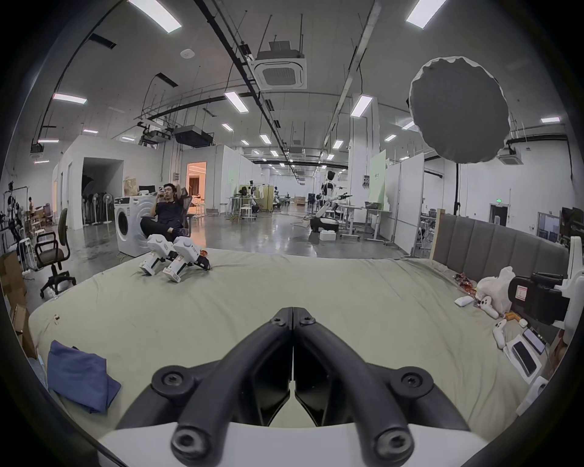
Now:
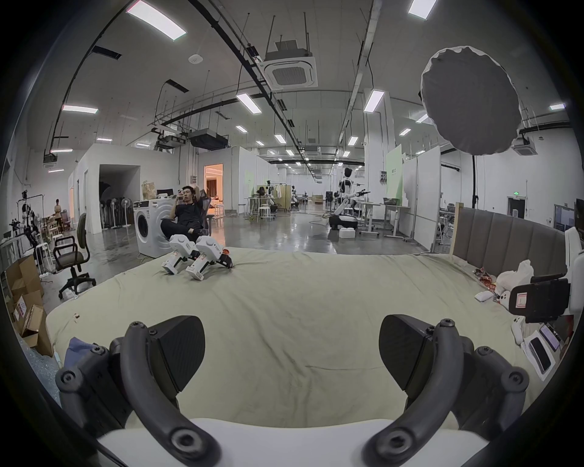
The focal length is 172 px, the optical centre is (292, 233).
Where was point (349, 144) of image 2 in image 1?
[334, 147]
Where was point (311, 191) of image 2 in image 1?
[293, 193]
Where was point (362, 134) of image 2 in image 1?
[347, 138]
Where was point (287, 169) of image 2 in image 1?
[270, 169]
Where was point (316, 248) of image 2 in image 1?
[296, 250]
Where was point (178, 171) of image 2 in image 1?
[161, 168]
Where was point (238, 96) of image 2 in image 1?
[226, 93]
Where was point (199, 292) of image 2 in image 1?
[176, 294]
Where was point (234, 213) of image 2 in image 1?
[216, 212]
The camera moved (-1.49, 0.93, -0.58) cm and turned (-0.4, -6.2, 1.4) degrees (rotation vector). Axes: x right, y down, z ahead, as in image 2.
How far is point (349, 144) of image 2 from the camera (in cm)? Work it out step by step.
Match in image 1: (334, 147)
Lens distortion: too large to triangulate
Depth ≈ 628.3 cm
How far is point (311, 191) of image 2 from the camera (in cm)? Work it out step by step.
Match in image 1: (293, 193)
Lens distortion: small
With the camera's turn undone = (293, 193) rotated by (0.4, 6.2, -1.4) degrees = (311, 191)
Disparity in x = 311 − 311 = 0 px, too small to triangulate
Depth ≈ 697.1 cm
